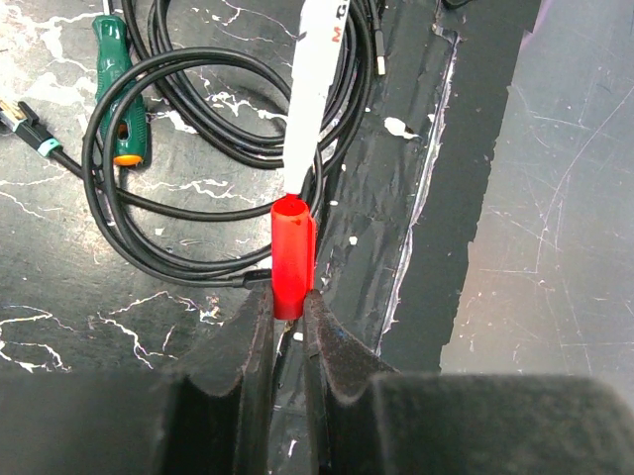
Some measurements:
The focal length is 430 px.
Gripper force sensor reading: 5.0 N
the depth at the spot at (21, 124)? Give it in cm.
Looks like 23.3 centimetres.

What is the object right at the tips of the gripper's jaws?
It is a bright red, tube-shaped piece attached to a white part.

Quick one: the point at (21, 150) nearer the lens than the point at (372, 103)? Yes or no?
yes

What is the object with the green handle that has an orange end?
It looks like a screwdriver.

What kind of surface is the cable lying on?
A dark, worn surface with whitish cracks and marks

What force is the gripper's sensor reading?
5.0 N

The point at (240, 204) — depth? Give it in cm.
Somewhere near 28.3 centimetres.

